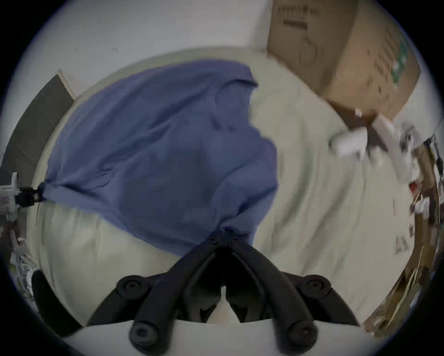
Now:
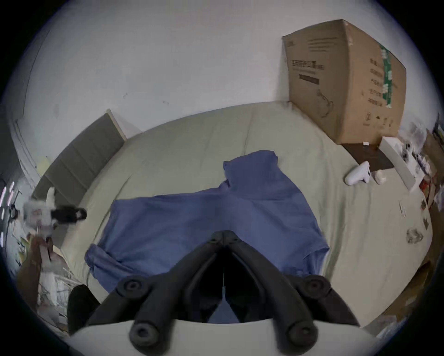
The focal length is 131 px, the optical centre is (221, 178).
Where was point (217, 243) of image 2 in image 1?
on the gripper
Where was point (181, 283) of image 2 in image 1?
on the gripper
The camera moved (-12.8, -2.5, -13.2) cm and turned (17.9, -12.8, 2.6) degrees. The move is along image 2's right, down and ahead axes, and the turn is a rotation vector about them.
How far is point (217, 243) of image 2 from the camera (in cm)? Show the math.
Same point in image 1: it moves with the camera, so can't triangulate
Depth by eye ~ 8.8 cm
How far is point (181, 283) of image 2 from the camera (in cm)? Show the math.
Same point in image 1: it moves with the camera, so can't triangulate
Depth by eye ~ 4.7 cm
